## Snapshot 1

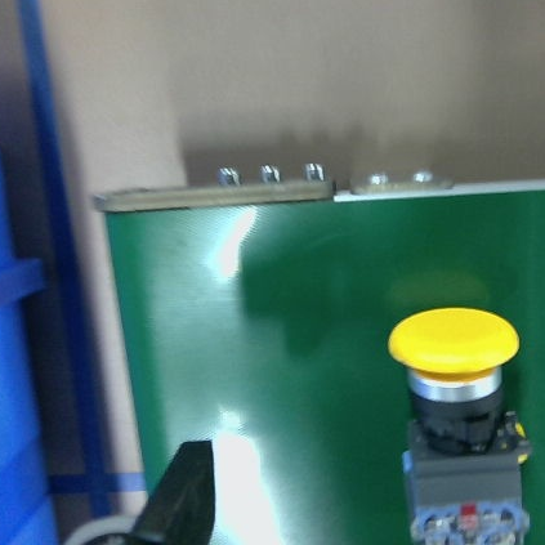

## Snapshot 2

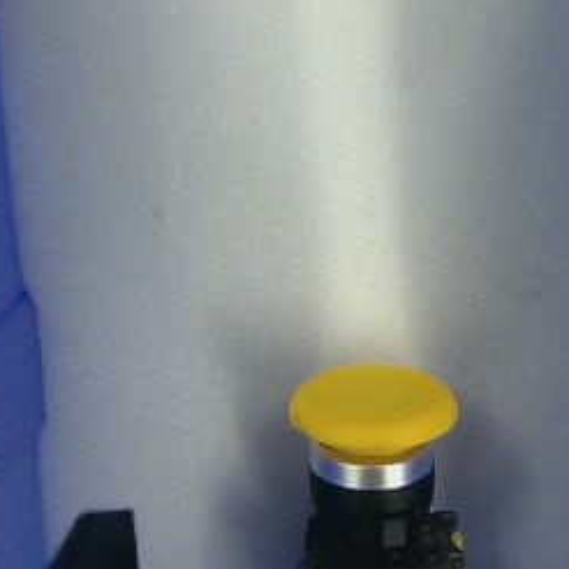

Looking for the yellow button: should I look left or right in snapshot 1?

right

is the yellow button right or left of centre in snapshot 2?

right

